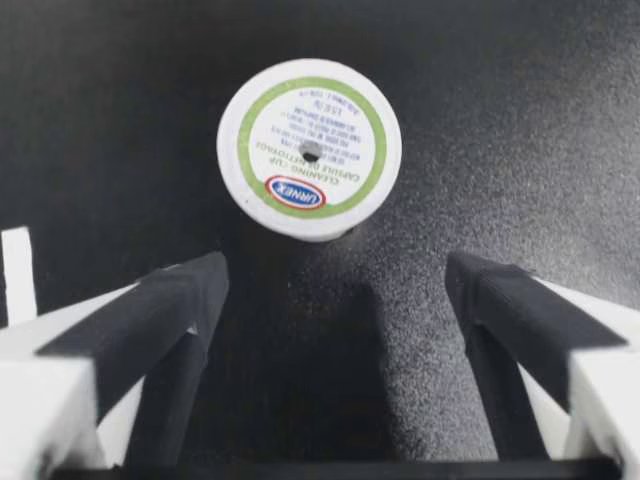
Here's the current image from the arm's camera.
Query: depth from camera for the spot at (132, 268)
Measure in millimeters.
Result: around 206 mm
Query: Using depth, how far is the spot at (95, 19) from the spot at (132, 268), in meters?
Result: around 0.091 m
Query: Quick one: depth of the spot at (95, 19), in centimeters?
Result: around 22.4 cm
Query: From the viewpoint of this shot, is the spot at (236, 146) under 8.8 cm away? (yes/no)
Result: no
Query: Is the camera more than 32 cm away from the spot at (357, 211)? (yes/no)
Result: no
